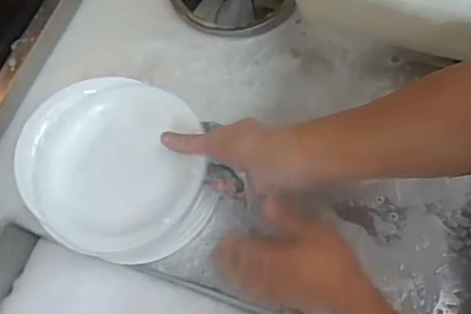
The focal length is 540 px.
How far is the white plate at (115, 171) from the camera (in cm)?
60.5
